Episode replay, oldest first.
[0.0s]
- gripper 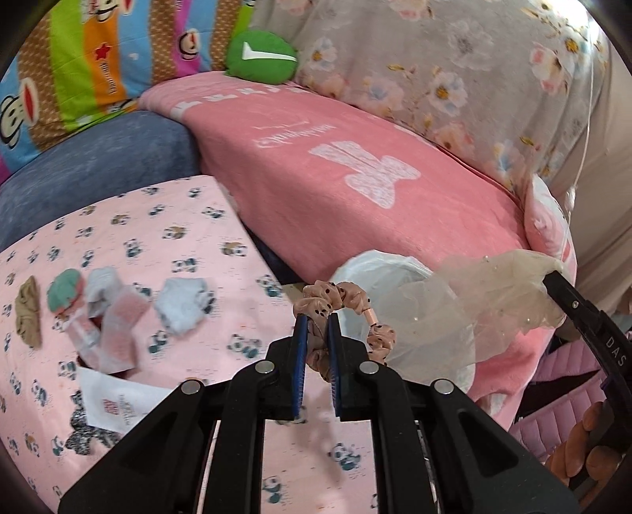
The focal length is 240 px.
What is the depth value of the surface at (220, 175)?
23.4 in.
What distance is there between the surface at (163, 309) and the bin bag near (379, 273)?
12.6 in.
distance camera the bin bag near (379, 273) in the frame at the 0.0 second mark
15.5 in.
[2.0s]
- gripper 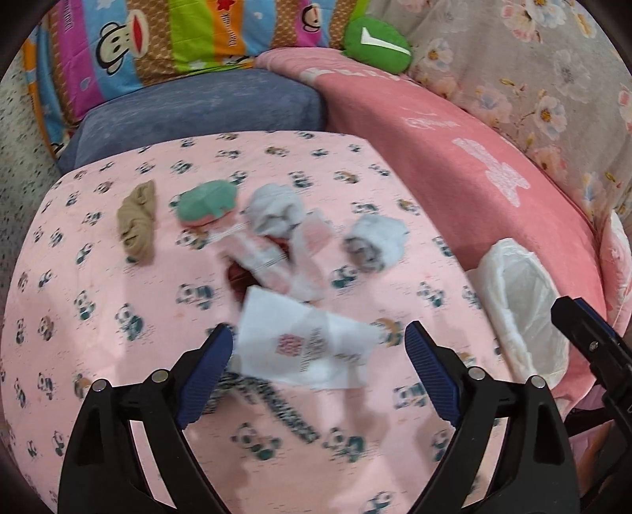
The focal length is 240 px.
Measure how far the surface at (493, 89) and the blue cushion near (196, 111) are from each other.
43.8 in.
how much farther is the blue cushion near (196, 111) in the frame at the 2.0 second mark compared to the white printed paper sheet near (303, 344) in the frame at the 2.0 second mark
10.9 in.
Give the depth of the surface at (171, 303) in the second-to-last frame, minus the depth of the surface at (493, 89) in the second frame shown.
-16.4 in.
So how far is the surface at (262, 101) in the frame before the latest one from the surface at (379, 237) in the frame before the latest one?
25.1 in.
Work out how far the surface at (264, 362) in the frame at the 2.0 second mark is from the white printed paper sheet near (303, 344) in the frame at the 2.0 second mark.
1.3 in.
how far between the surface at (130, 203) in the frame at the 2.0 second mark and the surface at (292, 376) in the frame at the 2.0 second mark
9.1 in.
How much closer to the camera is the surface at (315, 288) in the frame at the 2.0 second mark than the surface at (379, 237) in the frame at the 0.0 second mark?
8.6 in.
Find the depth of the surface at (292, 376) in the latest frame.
7.0 in.
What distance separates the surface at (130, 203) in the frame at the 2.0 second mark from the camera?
7.7 in.
